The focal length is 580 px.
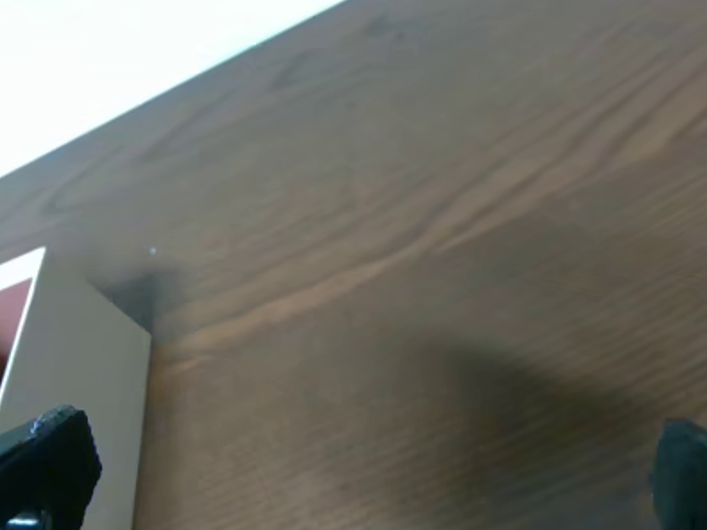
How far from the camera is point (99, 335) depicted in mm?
321

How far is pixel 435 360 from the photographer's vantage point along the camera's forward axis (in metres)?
0.283

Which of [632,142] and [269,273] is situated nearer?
[632,142]

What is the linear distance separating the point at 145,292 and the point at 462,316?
225 mm

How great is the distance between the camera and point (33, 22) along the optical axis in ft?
1.694

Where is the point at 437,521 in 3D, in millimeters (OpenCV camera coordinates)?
(35, 105, 238)

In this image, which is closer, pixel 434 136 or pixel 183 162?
pixel 434 136

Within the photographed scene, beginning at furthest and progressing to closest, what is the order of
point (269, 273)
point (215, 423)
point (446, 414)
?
point (269, 273) > point (215, 423) > point (446, 414)

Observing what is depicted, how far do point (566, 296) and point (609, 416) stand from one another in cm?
6.2

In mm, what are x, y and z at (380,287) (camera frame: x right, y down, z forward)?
(15, 12, 325)

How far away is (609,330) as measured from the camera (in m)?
0.259

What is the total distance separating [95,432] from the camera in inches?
11.46

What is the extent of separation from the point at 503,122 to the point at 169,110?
1.112 feet

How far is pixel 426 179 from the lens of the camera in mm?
363

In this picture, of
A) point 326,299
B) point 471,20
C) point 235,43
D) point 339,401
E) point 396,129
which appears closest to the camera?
point 339,401

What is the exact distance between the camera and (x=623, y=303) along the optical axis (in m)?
0.264

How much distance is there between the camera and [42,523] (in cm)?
8.6

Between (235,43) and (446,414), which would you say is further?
(235,43)

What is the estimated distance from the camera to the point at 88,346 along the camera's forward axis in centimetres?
31.0

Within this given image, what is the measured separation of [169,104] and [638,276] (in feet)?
1.518

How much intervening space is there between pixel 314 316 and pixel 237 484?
0.317 ft

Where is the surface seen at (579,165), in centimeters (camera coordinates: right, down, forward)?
(12.7, -5.6, 32.3)

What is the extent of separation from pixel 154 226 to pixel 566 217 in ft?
0.986
